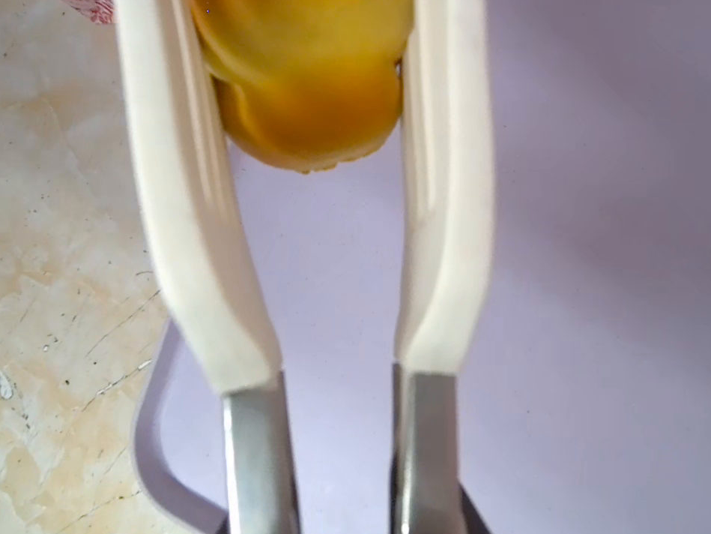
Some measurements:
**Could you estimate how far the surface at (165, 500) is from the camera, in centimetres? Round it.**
25 cm

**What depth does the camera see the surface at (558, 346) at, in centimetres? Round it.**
22 cm

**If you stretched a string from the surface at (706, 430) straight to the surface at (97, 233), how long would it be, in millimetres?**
298 mm

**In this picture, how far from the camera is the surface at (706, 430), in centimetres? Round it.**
20 cm

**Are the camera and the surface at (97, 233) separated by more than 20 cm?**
yes

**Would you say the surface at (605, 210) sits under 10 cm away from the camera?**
no

